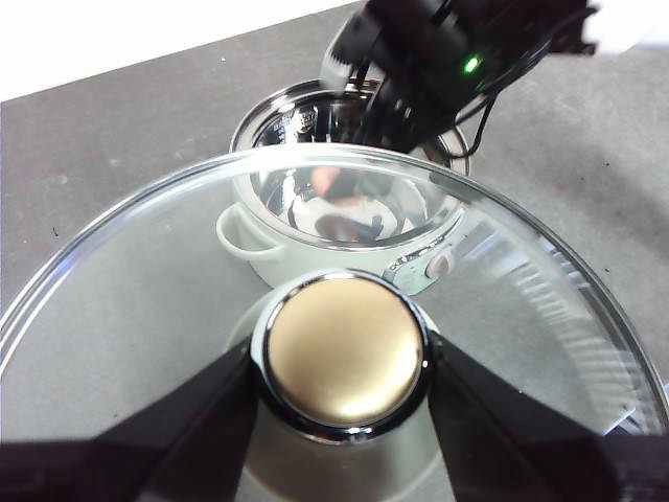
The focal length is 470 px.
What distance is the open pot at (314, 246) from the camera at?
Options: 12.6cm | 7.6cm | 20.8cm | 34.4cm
34.4cm

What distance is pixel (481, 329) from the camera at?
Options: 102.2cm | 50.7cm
50.7cm

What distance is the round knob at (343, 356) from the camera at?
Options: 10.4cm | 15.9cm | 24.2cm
10.4cm

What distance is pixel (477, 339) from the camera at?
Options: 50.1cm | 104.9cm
50.1cm

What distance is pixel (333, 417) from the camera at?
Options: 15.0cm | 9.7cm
9.7cm

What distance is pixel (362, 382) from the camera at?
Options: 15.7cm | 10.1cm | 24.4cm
10.1cm

